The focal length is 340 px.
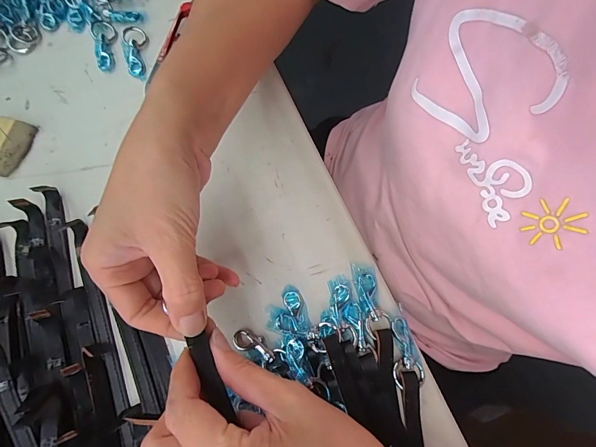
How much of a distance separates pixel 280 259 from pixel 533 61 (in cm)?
20.7

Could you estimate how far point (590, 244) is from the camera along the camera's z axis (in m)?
0.180

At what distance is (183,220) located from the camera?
18.2cm

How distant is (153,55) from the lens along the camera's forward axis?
33.0 cm

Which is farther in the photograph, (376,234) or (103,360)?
(376,234)

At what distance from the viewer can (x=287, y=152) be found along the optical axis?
0.300 metres

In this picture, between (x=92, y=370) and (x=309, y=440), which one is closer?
(x=309, y=440)

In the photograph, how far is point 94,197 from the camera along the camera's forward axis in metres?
0.290

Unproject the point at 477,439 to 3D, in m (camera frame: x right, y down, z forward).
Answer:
(0.420, 0.507, 0.789)

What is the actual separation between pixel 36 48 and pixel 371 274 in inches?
15.47

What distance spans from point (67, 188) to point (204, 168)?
0.165 meters

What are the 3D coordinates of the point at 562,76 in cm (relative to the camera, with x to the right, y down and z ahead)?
(13.4, -7.5, 17.1)

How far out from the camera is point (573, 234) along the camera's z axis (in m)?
0.186

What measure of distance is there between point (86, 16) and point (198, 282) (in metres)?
0.326

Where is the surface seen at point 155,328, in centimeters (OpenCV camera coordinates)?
(-8.5, 6.3, 20.1)

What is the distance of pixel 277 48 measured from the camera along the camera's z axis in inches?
11.39

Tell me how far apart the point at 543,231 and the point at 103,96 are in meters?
0.375

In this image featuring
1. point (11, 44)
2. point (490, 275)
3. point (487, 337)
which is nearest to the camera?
point (490, 275)

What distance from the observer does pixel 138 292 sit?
0.659ft

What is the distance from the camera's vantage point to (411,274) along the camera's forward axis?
1.106 feet

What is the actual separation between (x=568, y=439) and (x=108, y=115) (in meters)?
1.034

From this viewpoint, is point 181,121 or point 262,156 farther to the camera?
point 262,156

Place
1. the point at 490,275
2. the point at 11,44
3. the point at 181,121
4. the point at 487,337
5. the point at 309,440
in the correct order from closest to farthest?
the point at 309,440 < the point at 181,121 < the point at 490,275 < the point at 487,337 < the point at 11,44
